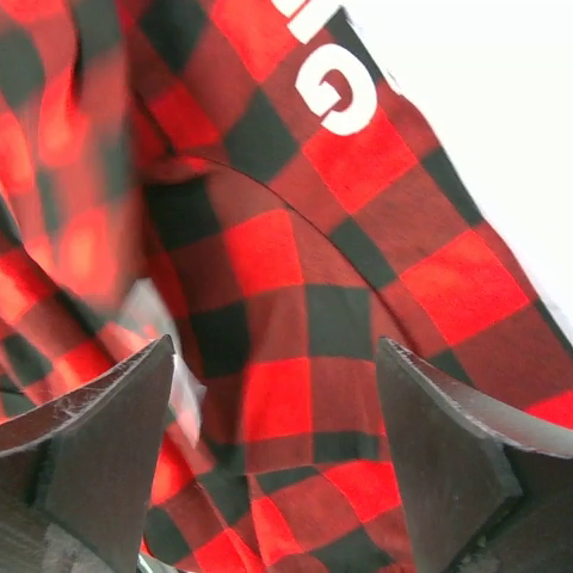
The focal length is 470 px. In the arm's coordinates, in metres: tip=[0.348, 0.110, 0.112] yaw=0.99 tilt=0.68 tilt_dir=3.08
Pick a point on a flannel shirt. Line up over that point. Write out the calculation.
Flannel shirt: at (193, 185)
Going straight down, the gripper lands at: (340, 283)
Offset right in the image ≈ -0.083 m
Offset up in the image ≈ 0.045 m
Image right, in the arm's axes = (cos(yaw), sin(yaw)) = (cos(0.99), sin(0.99)) = (0.549, 0.836)
Image up, in the arm's axes = (-sin(yaw), cos(yaw)) = (-0.836, 0.549)
Move = offset right × image right + offset up × image up = -0.083 × (0.549, 0.836) + 0.045 × (-0.836, 0.549) = (-0.083, -0.045) m
Target = tip + move = (0.348, 0.110) + (-0.083, -0.045) = (0.265, 0.065) m
Length of the move = √((-0.083)² + (-0.045)²) = 0.094 m
Already lined up (within 0.02 m)? 0.094 ≥ 0.02, so no
